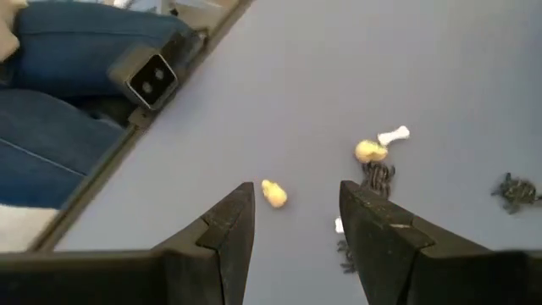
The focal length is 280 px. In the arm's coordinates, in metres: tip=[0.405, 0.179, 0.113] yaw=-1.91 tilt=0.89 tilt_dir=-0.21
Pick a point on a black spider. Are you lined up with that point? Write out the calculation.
Black spider: at (517, 190)
Where the gripper would land if it went straight down: (308, 249)
Error right in the picture ≈ 0.152 m
Error up in the picture ≈ 0.035 m
Picture right, in the arm's axes = (cos(yaw), sin(yaw)) = (cos(-1.91), sin(-1.91)) = (-0.333, -0.943)
Picture up, in the arm's axes = (-sin(yaw), cos(yaw)) = (0.943, -0.333)
Move = error right * picture right + error up * picture up = 0.152 * (-0.333, -0.943) + 0.035 * (0.943, -0.333) = (-0.018, -0.155) m
Target = tip + move = (0.405, 0.179) + (-0.018, -0.155) = (0.387, 0.024) m
Distance to move = sqrt((-0.018)^2 + (-0.155)^2) = 0.156 m
Lined up (within 0.02 m)? 0.156 >= 0.02, so no
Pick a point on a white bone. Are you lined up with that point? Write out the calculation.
White bone: at (401, 132)
Where the gripper would land if it went straight down: (308, 249)
Error right in the picture ≈ 0.084 m
Error up in the picture ≈ 0.089 m
Picture right, in the arm's axes = (cos(yaw), sin(yaw)) = (cos(-1.91), sin(-1.91)) = (-0.333, -0.943)
Picture up, in the arm's axes = (-sin(yaw), cos(yaw)) = (0.943, -0.333)
Move = error right * picture right + error up * picture up = 0.084 * (-0.333, -0.943) + 0.089 * (0.943, -0.333) = (0.056, -0.109) m
Target = tip + move = (0.405, 0.179) + (0.056, -0.109) = (0.461, 0.070) m
Distance to move = sqrt(0.056^2 + (-0.109)^2) = 0.123 m
Lined up (within 0.02 m)? 0.123 >= 0.02, so no
